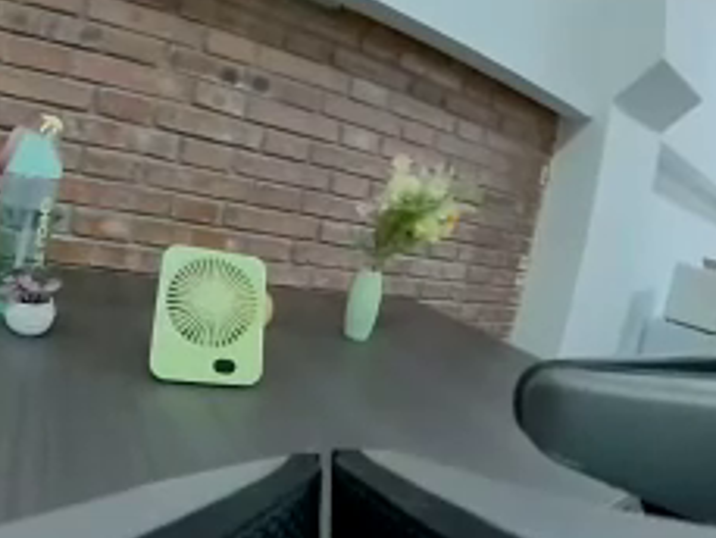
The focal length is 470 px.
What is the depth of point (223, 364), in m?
0.54
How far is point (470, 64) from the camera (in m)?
1.21
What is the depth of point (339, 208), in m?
1.15
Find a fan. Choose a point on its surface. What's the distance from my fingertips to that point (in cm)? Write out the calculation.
Where the fingertips would meet: pixel (364, 438), depth ≈ 11.0 cm
Fan: pixel (211, 314), depth ≈ 55.4 cm
Forward = object depth - fingertip depth = 55.4 - 11.0 = 44.4 cm
Right of the fingertips ≈ -15.4 cm
Down from the fingertips ≈ 5.9 cm
Distance = √(forward² + right² + down²) = √(44.4² + (-15.4)² + 5.9²) = 47.4 cm
